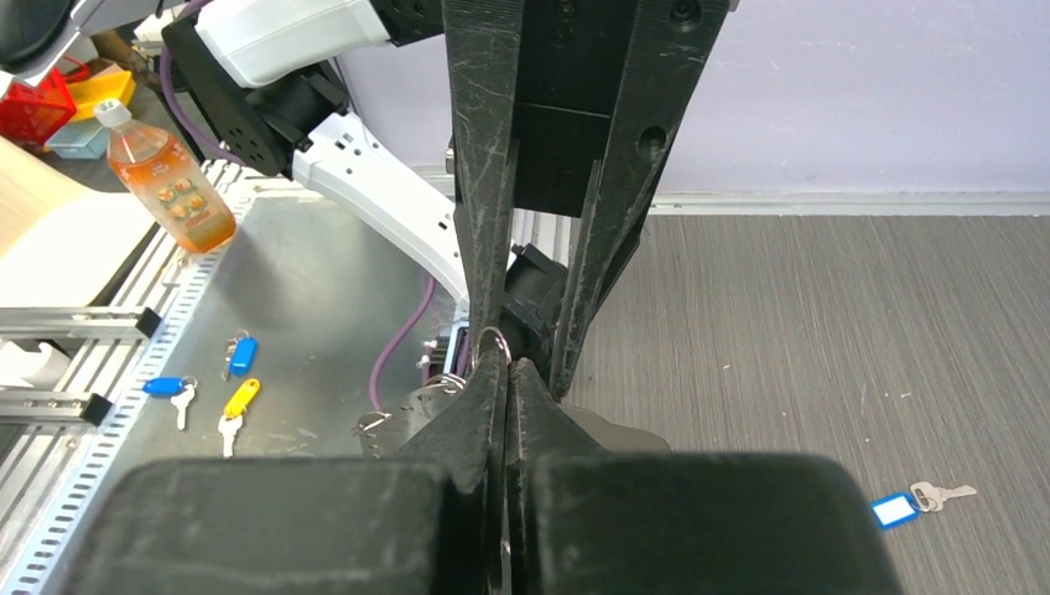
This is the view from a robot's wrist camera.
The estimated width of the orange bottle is 7.7 cm.
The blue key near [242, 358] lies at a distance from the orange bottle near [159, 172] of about 23.8 cm.
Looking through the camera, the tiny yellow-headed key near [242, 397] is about 57.8 cm away.
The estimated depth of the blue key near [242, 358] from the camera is 60.8 cm.
